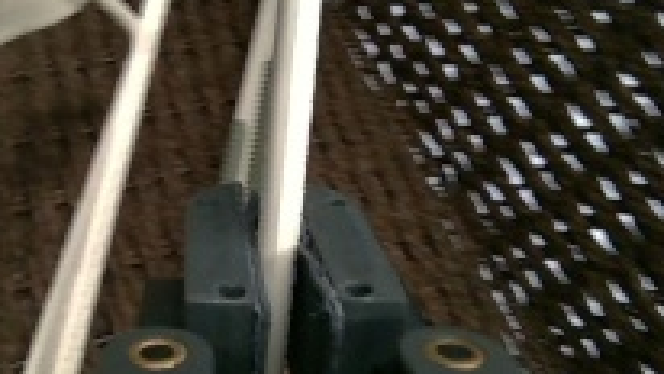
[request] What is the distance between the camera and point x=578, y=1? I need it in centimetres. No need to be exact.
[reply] Approximately 23cm
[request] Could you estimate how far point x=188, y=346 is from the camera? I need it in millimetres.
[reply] Approximately 71mm
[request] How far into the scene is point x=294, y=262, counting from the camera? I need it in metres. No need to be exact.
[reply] Approximately 0.09m
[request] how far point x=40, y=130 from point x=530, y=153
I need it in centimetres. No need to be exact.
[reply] Approximately 17cm
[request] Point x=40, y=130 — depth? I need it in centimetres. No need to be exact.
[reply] Approximately 23cm
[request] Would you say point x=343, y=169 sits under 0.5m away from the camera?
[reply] Yep
